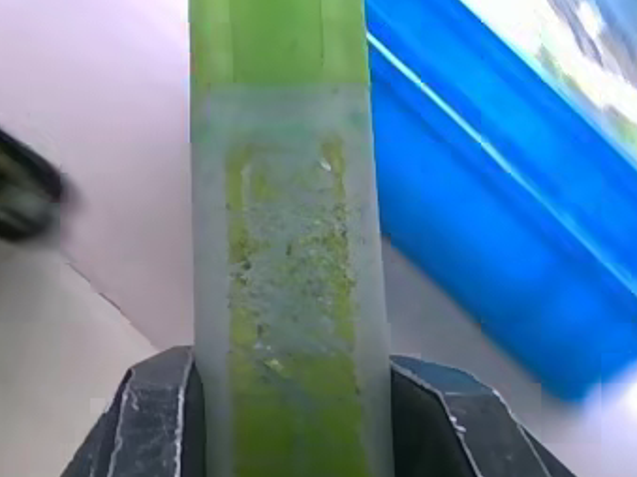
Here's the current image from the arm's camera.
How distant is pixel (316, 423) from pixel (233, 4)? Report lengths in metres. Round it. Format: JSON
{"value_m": 0.05}
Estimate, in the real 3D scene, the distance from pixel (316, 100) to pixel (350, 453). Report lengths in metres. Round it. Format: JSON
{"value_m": 0.04}
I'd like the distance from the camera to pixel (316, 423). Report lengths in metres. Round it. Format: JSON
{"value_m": 0.09}
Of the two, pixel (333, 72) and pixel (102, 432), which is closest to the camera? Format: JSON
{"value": "pixel (102, 432)"}
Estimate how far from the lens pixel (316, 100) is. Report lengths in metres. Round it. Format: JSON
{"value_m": 0.10}
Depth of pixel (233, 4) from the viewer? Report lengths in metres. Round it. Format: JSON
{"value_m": 0.10}
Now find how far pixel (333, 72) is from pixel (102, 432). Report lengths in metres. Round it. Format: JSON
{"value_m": 0.05}
